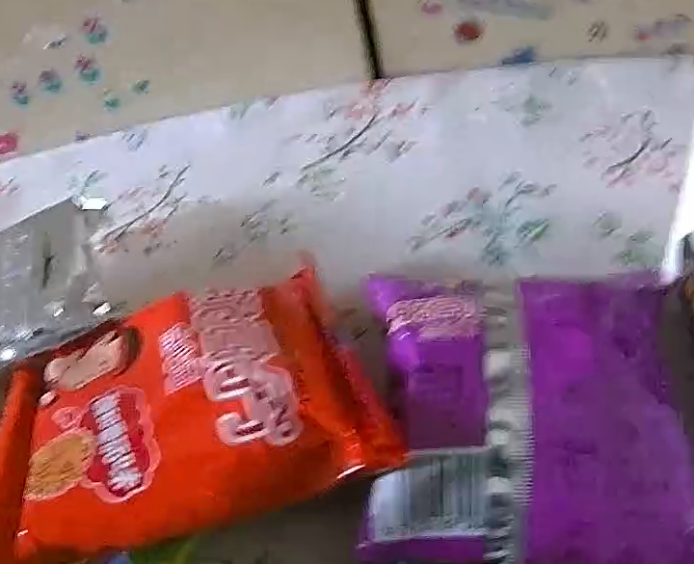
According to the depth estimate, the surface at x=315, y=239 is 10 inches from the camera.
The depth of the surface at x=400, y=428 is 7 inches.
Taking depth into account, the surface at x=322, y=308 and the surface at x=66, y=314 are 3 inches apart.
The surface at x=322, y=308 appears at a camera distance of 8 inches.
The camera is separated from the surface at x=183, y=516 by 6 inches.
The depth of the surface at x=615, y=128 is 11 inches.
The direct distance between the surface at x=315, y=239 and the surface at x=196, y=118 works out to 4 inches.
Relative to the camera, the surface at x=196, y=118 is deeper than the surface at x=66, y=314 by 4 inches.
